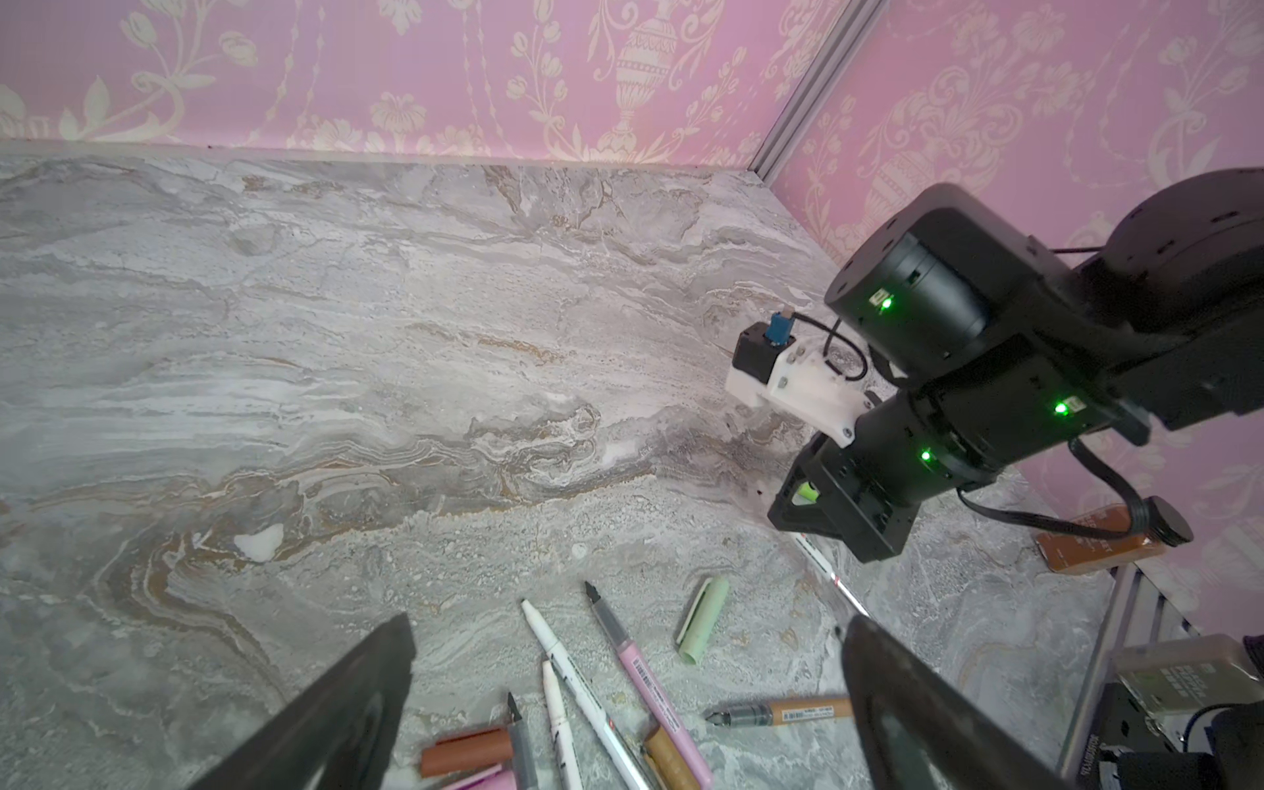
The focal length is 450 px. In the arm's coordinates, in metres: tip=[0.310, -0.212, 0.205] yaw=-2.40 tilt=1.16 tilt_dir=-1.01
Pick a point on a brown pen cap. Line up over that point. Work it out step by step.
Brown pen cap: at (476, 750)
Where the gripper would land: (486, 715)
Offset right in the picture: about -0.004 m
Offset up in the picture: about -0.013 m
Picture right, in the arm's axes = (cos(yaw), sin(yaw)) = (cos(-2.40), sin(-2.40)) = (-0.737, -0.675)
Picture up, in the arm's axes = (-sin(yaw), cos(yaw)) = (0.675, -0.737)
Move = offset right * picture right + offset up * picture up = -0.004 * (-0.737, -0.675) + (-0.013) * (0.675, -0.737) = (-0.006, 0.012) m
New position = tip + move = (0.310, -0.212) + (-0.006, 0.012) = (0.304, -0.200) m
Distance to move = sqrt((-0.006)^2 + 0.012^2) = 0.013 m
Already lined up (within 0.02 m)? 0.013 < 0.02, so yes
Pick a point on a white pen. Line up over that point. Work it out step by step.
White pen: at (603, 725)
Where the gripper would land: (486, 715)
Offset right in the picture: about 0.062 m
Offset up in the picture: about -0.004 m
Picture right, in the arm's axes = (cos(yaw), sin(yaw)) = (cos(-2.40), sin(-2.40)) = (-0.737, -0.675)
Picture up, in the arm's axes = (-sin(yaw), cos(yaw)) = (0.675, -0.737)
Move = offset right * picture right + offset up * picture up = 0.062 * (-0.737, -0.675) + (-0.004) * (0.675, -0.737) = (-0.048, -0.039) m
New position = tip + move = (0.310, -0.212) + (-0.048, -0.039) = (0.262, -0.251) m
Distance to move = sqrt((-0.048)^2 + (-0.039)^2) = 0.062 m
Already lined up (within 0.02 m)? 0.062 >= 0.02, so no
